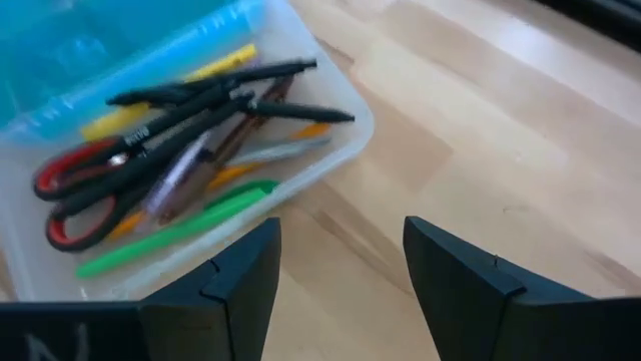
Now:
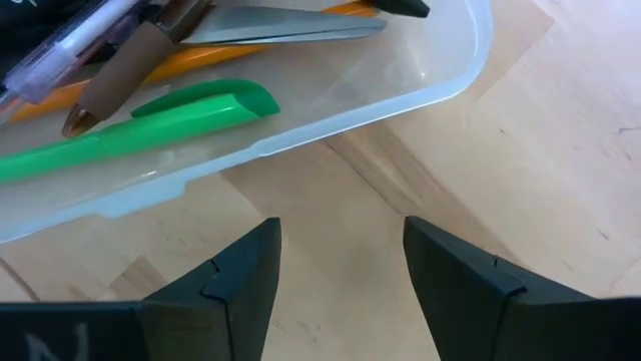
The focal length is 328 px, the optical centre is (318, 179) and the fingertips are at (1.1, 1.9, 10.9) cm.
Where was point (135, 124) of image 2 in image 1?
[205, 213]
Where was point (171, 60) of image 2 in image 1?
[221, 176]
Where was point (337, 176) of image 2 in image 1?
[330, 246]
